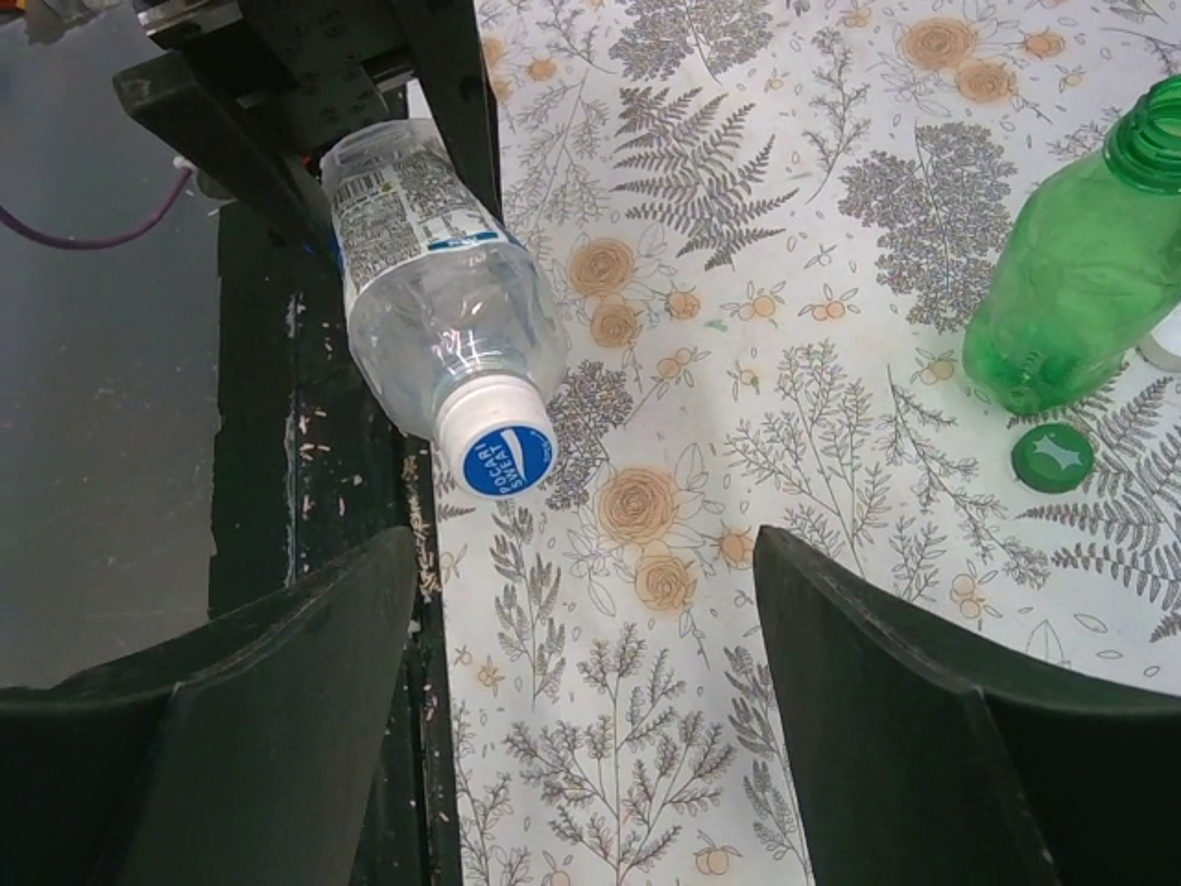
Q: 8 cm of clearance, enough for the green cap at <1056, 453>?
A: Yes.
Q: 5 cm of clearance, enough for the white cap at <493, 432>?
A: Yes.
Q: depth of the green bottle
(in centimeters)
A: 24.0
